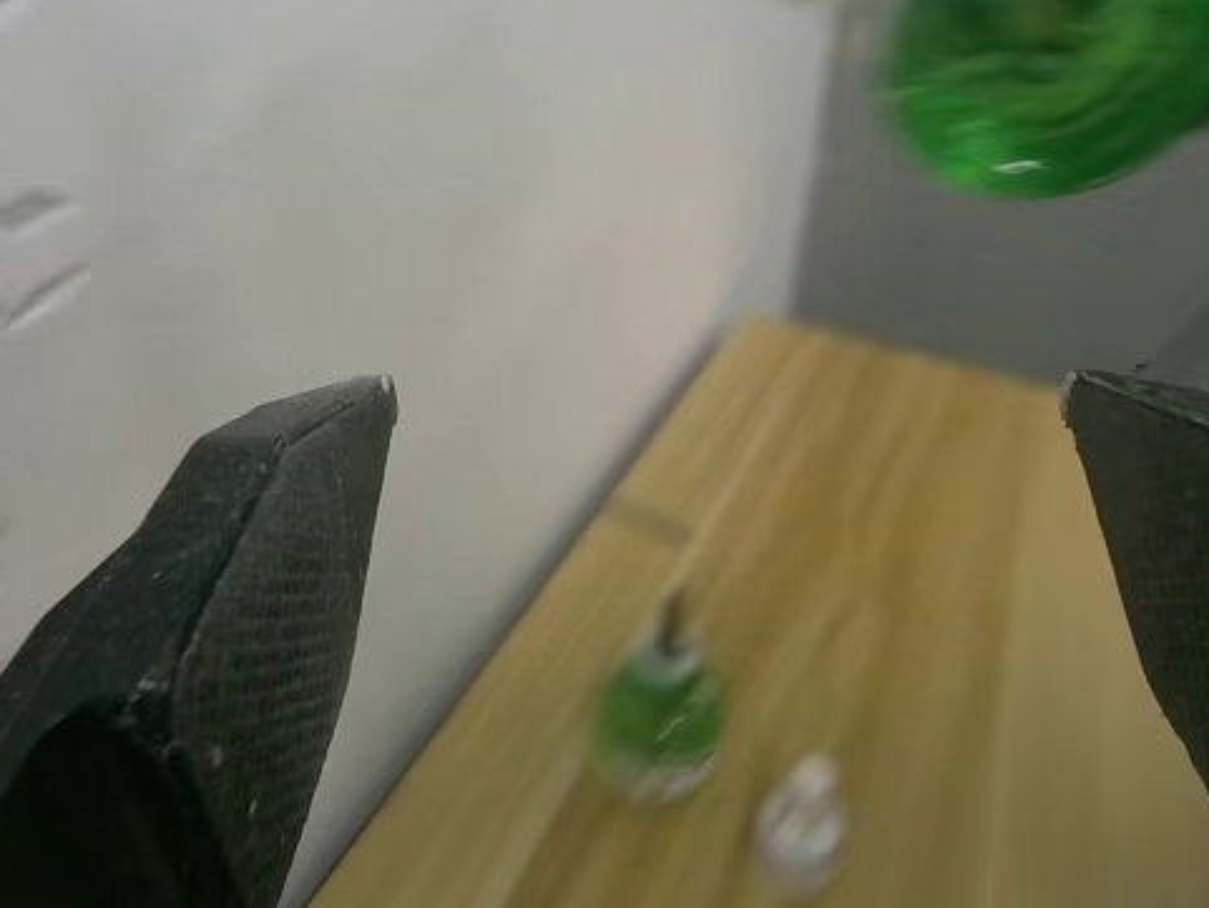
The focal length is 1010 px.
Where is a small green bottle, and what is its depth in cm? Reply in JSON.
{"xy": [662, 713], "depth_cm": 32.4}
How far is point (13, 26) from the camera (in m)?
0.158
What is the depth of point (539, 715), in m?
0.363
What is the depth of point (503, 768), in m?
0.343
